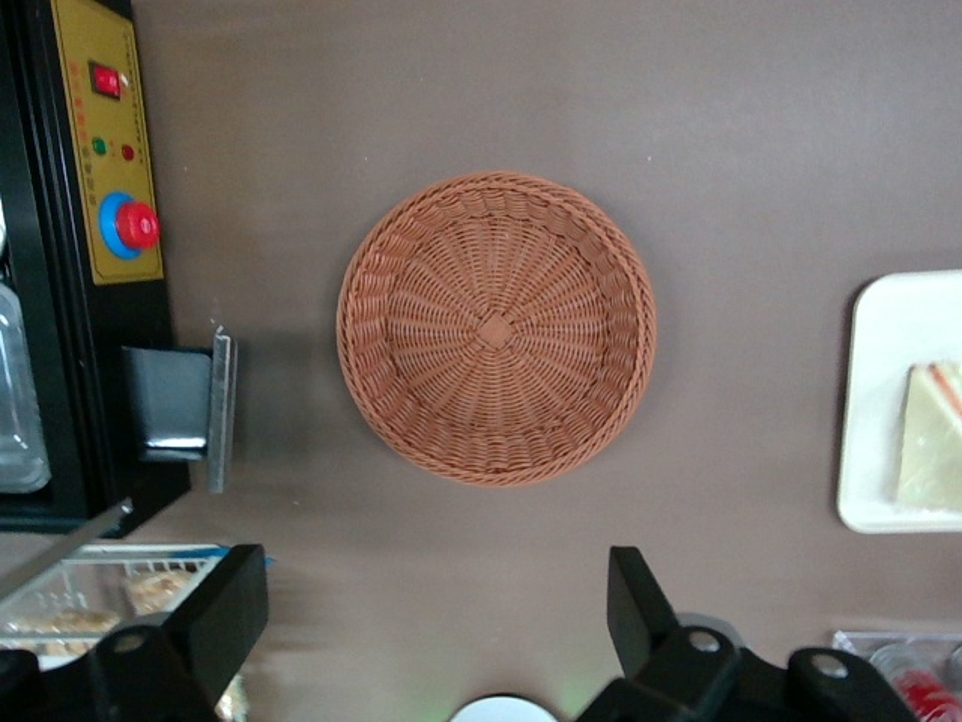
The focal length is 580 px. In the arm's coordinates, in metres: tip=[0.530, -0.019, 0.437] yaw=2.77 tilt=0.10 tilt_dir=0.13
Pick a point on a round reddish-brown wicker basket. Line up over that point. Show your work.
Round reddish-brown wicker basket: pixel (496, 309)
Where the gripper would land: (509, 329)
Error right in the image ≈ -0.011 m
Error up in the image ≈ 0.020 m
Image right, in the arm's axes = (cos(yaw), sin(yaw)) = (cos(2.77), sin(2.77)) = (-0.932, 0.363)
Image up, in the arm's axes = (-sin(yaw), cos(yaw)) = (-0.363, -0.932)
Move = error right × image right + error up × image up = -0.011 × (-0.932, 0.363) + 0.020 × (-0.363, -0.932) = (0.003, -0.023) m
New position = tip + move = (0.530, -0.019) + (0.003, -0.023) = (0.533, -0.042) m
Length of the move = √(0.003² + (-0.023)²) = 0.023 m
Lined up to begin with (within 0.02 m)? 0.023 ≥ 0.02, so no
